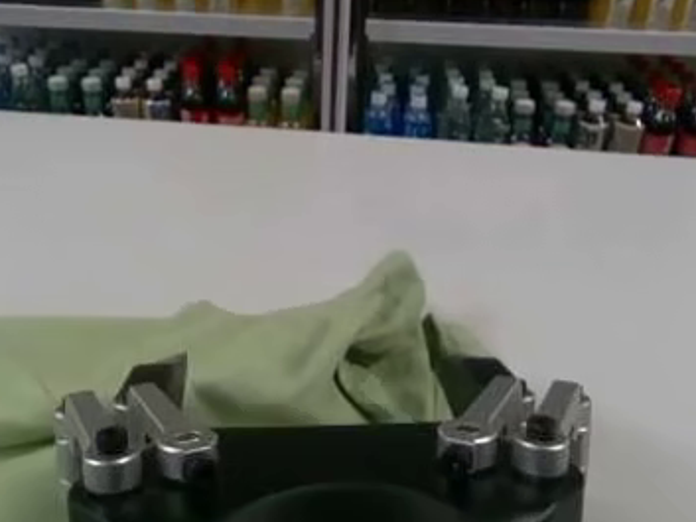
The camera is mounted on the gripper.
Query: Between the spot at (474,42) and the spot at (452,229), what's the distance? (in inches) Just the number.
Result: 36.4
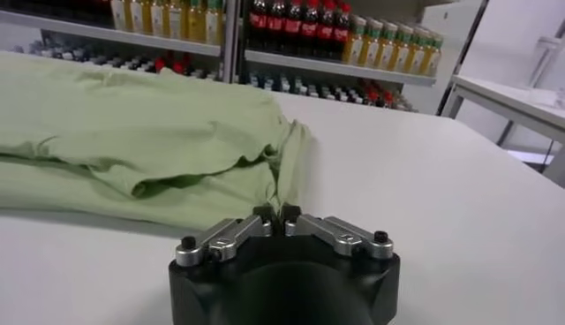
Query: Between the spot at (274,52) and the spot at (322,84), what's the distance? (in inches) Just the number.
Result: 14.2
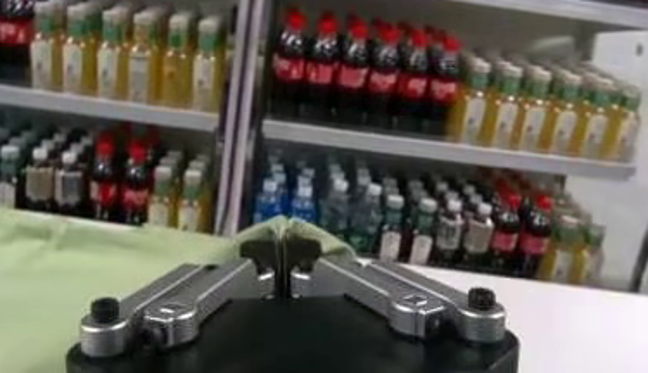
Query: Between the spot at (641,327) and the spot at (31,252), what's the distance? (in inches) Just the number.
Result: 19.3
